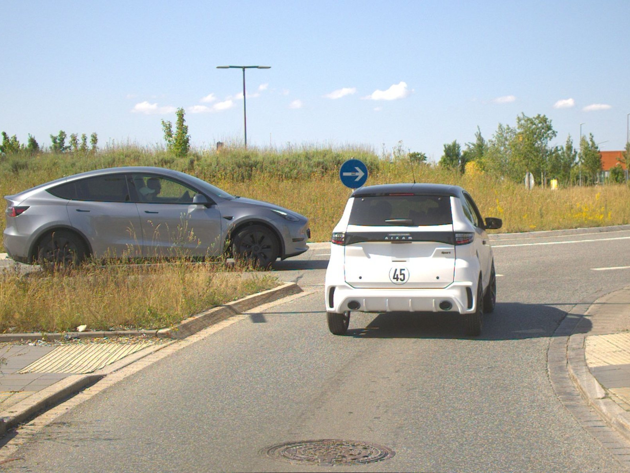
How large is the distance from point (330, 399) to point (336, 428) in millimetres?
1247

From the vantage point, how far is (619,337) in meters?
12.8

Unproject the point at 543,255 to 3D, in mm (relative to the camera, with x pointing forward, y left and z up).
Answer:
(22354, -3789, -305)

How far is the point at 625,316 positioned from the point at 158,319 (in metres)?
5.01

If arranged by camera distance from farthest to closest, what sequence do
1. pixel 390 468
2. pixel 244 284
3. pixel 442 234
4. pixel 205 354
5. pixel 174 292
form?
pixel 244 284 > pixel 174 292 > pixel 442 234 > pixel 205 354 > pixel 390 468

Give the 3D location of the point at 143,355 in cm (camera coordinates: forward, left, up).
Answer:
(1203, 153, -105)

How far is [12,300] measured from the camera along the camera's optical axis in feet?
43.9

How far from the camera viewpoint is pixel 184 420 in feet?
28.8

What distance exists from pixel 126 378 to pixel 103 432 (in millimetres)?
2399

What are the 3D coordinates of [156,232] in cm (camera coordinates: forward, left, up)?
(2025, 238, 5)

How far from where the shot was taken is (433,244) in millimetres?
12770

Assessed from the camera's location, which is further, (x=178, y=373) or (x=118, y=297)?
(x=118, y=297)

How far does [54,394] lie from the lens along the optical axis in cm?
952

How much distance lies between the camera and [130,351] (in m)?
12.3

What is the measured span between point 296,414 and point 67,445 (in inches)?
65.4

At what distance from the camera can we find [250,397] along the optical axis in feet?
32.6

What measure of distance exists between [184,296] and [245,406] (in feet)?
15.8

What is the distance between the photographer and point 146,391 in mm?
9980

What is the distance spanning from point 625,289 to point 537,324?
11.0ft

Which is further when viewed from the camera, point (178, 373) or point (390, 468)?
point (178, 373)

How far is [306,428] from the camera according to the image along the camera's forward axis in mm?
8622

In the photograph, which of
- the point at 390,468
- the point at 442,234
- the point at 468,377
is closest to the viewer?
the point at 390,468

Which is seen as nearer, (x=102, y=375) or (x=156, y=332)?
(x=102, y=375)
